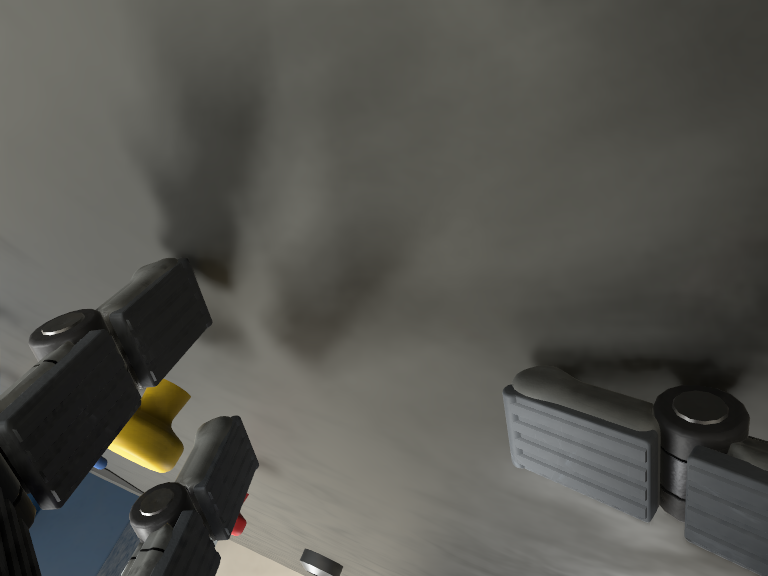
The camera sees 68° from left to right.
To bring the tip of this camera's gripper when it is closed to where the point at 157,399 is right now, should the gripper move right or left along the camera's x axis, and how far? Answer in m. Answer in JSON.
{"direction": "left", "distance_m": 0.085}

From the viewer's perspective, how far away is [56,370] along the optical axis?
0.104 m

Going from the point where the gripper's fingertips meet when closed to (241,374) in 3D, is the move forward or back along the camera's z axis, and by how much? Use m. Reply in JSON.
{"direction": "forward", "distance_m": 0.065}

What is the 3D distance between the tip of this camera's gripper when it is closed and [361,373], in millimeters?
22

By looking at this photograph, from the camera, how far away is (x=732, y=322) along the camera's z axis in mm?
87

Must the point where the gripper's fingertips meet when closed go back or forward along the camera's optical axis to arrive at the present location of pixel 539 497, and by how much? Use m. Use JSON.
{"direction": "forward", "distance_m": 0.043}

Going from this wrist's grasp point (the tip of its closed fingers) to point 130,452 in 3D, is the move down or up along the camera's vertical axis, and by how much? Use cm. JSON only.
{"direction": "down", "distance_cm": 3.4}

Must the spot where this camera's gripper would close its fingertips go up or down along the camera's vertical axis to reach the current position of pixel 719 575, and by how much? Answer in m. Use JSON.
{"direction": "down", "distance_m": 0.078}

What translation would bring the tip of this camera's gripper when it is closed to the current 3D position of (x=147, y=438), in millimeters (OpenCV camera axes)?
(-84, 30, 24)

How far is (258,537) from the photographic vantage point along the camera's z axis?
1113 mm

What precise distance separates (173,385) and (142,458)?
2.6 centimetres

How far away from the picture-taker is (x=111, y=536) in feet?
8.599

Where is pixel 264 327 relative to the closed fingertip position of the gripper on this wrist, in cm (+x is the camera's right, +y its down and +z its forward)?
(-4.5, -0.6, 1.4)

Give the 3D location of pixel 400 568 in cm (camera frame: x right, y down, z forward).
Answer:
(1.6, 27.6, 55.5)

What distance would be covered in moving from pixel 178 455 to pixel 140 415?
0.063 feet

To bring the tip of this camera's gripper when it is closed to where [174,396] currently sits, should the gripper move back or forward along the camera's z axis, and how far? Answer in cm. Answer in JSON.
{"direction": "forward", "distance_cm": 3.9}

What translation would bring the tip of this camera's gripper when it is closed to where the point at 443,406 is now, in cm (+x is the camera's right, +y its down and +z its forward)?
(0.8, 1.7, 0.9)

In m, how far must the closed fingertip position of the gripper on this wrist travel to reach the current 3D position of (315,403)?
0.072

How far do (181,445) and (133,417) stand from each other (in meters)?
0.019

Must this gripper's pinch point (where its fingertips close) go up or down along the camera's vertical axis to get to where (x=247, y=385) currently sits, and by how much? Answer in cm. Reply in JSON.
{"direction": "down", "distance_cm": 2.2}
